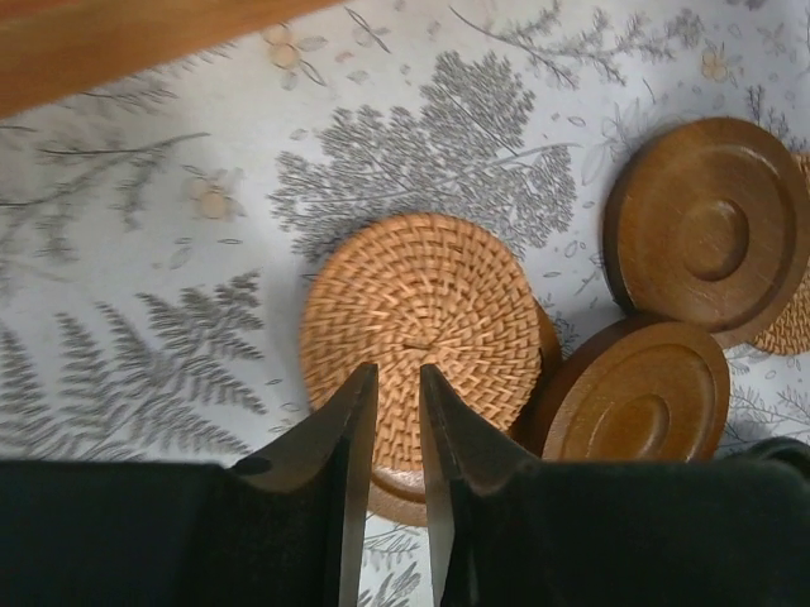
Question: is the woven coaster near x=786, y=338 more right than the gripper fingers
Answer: Yes.

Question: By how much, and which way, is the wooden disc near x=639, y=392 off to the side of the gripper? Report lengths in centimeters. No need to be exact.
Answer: 11 cm to the right.

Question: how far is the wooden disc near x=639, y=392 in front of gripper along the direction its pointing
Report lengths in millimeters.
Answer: 28 mm.

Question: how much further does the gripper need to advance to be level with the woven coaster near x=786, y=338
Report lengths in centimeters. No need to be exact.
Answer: 7 cm.

